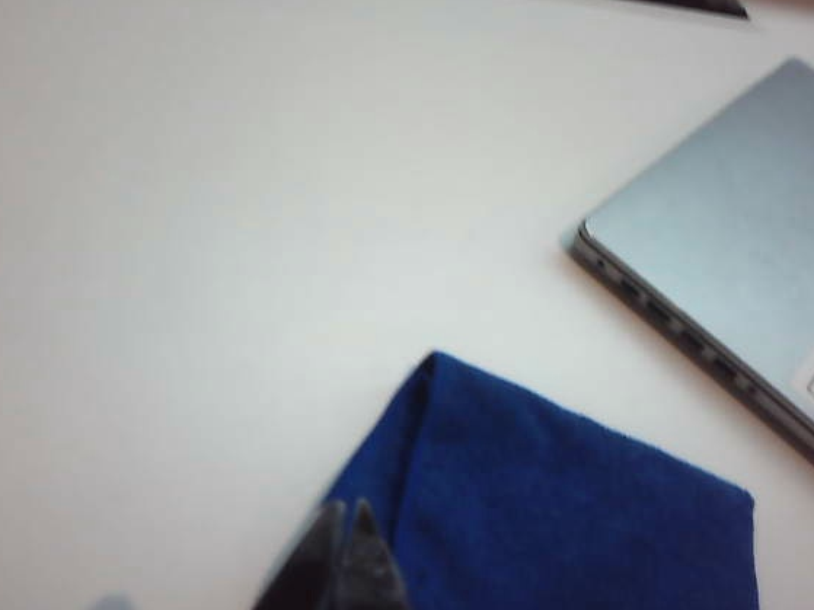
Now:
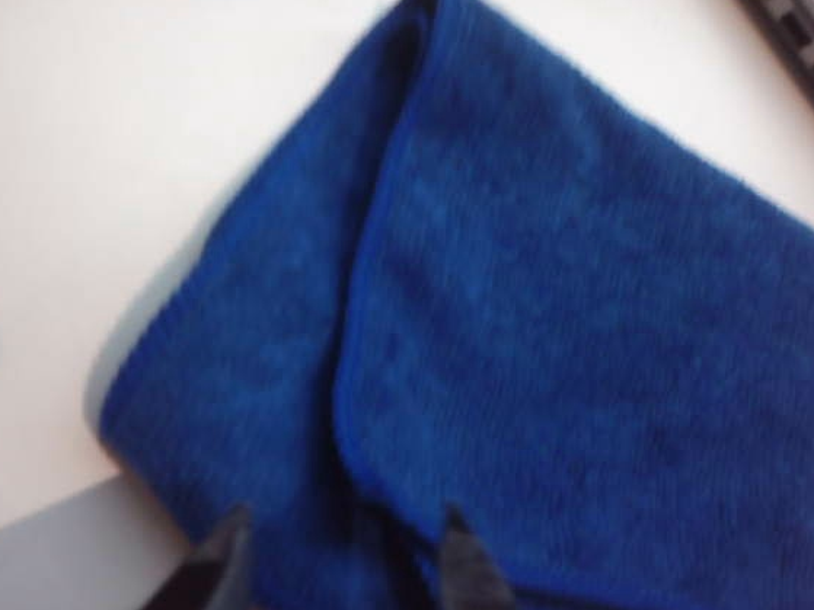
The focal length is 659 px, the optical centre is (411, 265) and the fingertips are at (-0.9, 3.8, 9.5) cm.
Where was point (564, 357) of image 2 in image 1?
[540, 581]
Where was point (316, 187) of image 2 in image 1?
[375, 480]
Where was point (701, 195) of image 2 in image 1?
[626, 462]
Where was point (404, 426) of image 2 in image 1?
out of view
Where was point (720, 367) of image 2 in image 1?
[659, 583]
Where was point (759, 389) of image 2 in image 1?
[691, 597]
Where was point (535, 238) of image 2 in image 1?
[512, 500]
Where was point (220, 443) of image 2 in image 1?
out of view
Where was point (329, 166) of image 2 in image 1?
[383, 467]
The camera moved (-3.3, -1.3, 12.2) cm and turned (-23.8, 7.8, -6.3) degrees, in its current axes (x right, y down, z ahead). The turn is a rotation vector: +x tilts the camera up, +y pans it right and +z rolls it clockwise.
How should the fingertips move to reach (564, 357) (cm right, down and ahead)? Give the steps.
Match in image 1: (540, 581)
Lens distortion: small
Without the rotation = (540, 581) rotated by (23.8, -7.8, 6.3) degrees = (422, 290)
Disparity in x = 422 - 564 = -142 px
Pixels from centre = 422 - 411 = 11 px
Depth = (focal length * move right - pixels from centre * move ahead) / disparity = (659 * (-3.3) - 11 * 12.2) / (-142) = (-2174.7 - 134.2) / (-142) = -2308.9 / (-142) = 16.3 cm
Right of the camera = (x - centre x) * depth / focal length = (564 - 411) * 16.3 / 659 = 3.8 cm
Down from the camera = (y - centre y) * depth / focal length = (357 - 265) * 16.3 / 659 = 2.3 cm
From the fingertips = (right, down, depth) - fingertips = (3.8, 2.3, 16.3) - (-0.9, 3.8, 9.5) = (4.7, -1.5, 6.8) cm
Is that point where the fingertips would close? no
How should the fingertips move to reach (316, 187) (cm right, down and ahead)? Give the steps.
Match in image 1: (375, 480)
Lens distortion: small
Without the rotation = (375, 480) rotated by (23.8, -7.8, 6.3) degrees = (278, 190)
Disparity in x = 278 - 316 = -38 px
Pixels from centre = 278 - 411 = -133 px
Depth = (focal length * move right - pixels from centre * move ahead) / disparity = (659 * (-3.3) - (-133) * 12.2) / (-38) = (-2174.7 - (-1622.6)) / (-38) = -552.1 / (-38) = 14.5 cm
Right of the camera = (x - centre x) * depth / focal length = (316 - 411) * 14.5 / 659 = -2.1 cm
Down from the camera = (y - centre y) * depth / focal length = (187 - 265) * 14.5 / 659 = -1.7 cm
From the fingertips = (right, down, depth) - fingertips = (-2.1, -1.7, 14.5) - (-0.9, 3.8, 9.5) = (-1.2, -5.5, 5.0) cm
Is that point where the fingertips would close? no
